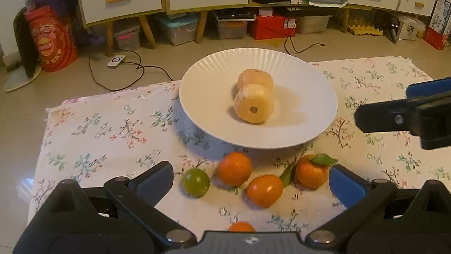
Input: Which object has less sideways clearance from the picture's right border, the orange fruit at (235, 167) or the leaf at (321, 159)? Return JSON.
Output: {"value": "the leaf"}
Input: Between the claim that the orange fruit at (235, 167) is further left than the leaf at (321, 159) and the claim that the leaf at (321, 159) is further left than the orange fruit at (235, 167), which is correct, the first claim or the second claim? Return JSON.
Output: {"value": "the first claim"}
